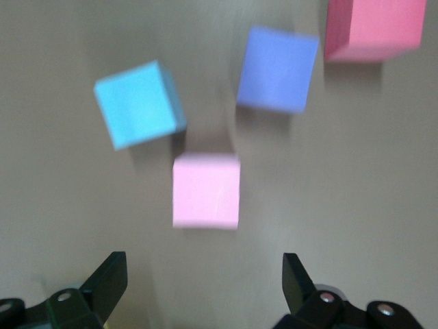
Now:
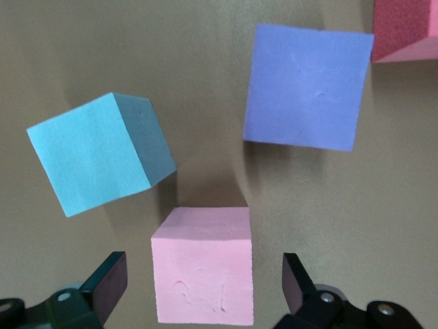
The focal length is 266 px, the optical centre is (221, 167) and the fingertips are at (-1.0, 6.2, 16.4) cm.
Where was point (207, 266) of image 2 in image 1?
[210, 182]
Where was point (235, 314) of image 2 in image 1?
[226, 214]
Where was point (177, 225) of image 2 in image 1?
[189, 158]
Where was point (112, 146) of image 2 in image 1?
[152, 99]
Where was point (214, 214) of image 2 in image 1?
[213, 155]
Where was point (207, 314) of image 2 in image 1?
[208, 214]
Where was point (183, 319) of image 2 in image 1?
[191, 217]
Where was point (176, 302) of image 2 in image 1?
[188, 206]
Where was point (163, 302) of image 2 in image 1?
[179, 205]
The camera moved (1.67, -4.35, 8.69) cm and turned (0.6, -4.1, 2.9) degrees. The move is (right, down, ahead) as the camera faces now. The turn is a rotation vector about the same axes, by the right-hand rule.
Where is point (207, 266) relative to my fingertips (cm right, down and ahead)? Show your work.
In image 1: (210, 182)
Lens distortion: small
With the camera's turn undone = (210, 182) rotated by (-0.6, 4.1, -2.9) degrees = (230, 185)
Parallax in y = 185 − 266 = -81 px
Pixels from centre = 185 − 167 = 18 px
Depth = (focal length × move down − pixels from centre × move ahead) / parallax = (266 × (-4.35) − 18 × 8.69) / (-81) = (-1157.1 − 156.42) / (-81) = -1313.52 / (-81) = 16.2 cm
Right of the camera = (x − centre x) × depth / focal length = (207 − 221) × 16.2 / 266 = -0.9 cm
Down from the camera = (y − centre y) × depth / focal length = (266 − 167) × 16.2 / 266 = 6.0 cm
Offset = (right, down, depth) − fingertips = (-0.9, 6.0, 16.2) − (-1.0, 6.2, 16.4) = (0.1, -0.2, -0.2) cm
Is that point where the fingertips would close? yes
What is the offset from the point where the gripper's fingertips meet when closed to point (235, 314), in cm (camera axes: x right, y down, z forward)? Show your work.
In image 1: (226, 214)
Lens distortion: small
With the camera's turn undone = (226, 214) rotated by (-0.6, 4.1, -2.9) degrees = (248, 216)
Parallax in y = 216 − 314 = -98 px
Pixels from centre = 216 − 167 = 49 px
Depth = (focal length × move down − pixels from centre × move ahead) / parallax = (266 × (-4.35) − 49 × 8.69) / (-98) = (-1157.1 − 425.81) / (-98) = -1582.91 / (-98) = 16.2 cm
Right of the camera = (x − centre x) × depth / focal length = (235 − 221) × 16.2 / 266 = 0.9 cm
Down from the camera = (y − centre y) × depth / focal length = (314 − 167) × 16.2 / 266 = 9.0 cm
Offset = (right, down, depth) − fingertips = (0.9, 9.0, 16.2) − (-1.0, 6.2, 16.4) = (1.9, 2.8, -0.2) cm
Is that point where the fingertips would close? no
